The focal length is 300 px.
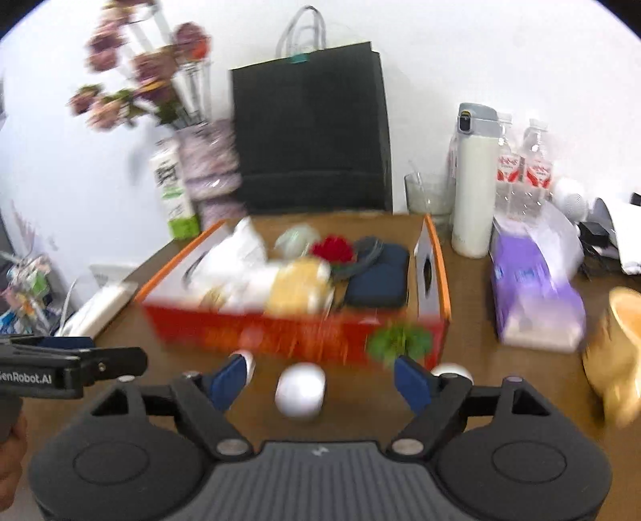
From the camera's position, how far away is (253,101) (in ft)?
1.34

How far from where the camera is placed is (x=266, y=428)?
9.11 inches

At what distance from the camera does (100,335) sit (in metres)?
0.36

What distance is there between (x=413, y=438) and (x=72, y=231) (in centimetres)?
144.9

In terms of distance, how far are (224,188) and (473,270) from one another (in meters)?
0.45

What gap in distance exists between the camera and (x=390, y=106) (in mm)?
443

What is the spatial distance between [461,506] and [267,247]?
43.7cm

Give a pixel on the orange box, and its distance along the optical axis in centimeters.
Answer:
(305, 337), 26.1 centimeters

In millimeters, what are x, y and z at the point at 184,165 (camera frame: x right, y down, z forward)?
(-264, -235, 491)

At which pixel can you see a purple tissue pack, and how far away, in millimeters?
(533, 297), 234 millimeters

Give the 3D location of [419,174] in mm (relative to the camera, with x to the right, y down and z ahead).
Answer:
(165, -195, 465)

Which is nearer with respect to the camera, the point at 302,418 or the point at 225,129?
the point at 302,418

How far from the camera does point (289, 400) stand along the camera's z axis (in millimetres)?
238

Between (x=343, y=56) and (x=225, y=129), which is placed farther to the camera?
(x=225, y=129)

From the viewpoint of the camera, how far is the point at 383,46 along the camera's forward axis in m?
0.38

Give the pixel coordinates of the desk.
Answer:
(481,381)

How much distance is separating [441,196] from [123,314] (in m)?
0.54

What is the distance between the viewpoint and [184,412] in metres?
0.07

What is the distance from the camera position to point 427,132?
45.1 cm

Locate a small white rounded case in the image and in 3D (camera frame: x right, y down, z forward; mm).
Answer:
(301, 391), at (-19, 87, 243)

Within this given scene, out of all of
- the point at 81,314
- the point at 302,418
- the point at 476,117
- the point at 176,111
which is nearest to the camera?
the point at 302,418
